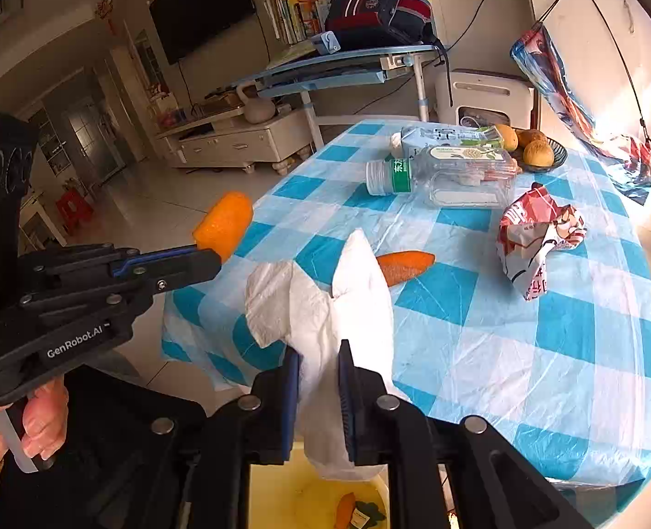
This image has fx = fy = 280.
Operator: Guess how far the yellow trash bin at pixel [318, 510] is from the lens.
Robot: The yellow trash bin at pixel [318, 510] appears at a camera distance of 15.1 inches.
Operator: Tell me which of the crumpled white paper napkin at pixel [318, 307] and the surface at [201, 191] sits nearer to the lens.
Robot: When the crumpled white paper napkin at pixel [318, 307] and the surface at [201, 191] are compared by distance to the camera, the closer is the crumpled white paper napkin at pixel [318, 307].
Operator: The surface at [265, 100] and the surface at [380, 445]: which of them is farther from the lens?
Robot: Checking the surface at [265, 100] against the surface at [380, 445], the farther from the camera turns out to be the surface at [265, 100].
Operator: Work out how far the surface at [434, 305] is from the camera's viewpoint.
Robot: In this image, the depth of the surface at [434, 305] is roughly 7.7 inches.
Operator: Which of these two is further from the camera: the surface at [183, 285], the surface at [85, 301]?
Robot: Of the surface at [183, 285] and the surface at [85, 301], the one farther from the camera is the surface at [183, 285].
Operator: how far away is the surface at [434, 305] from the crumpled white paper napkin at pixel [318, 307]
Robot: The direct distance between the crumpled white paper napkin at pixel [318, 307] and the surface at [434, 305] works out to 4.5 inches.
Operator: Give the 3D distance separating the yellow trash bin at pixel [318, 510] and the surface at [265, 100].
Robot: The real-world distance between the yellow trash bin at pixel [318, 510] and the surface at [265, 100] is approximately 63.4 inches.
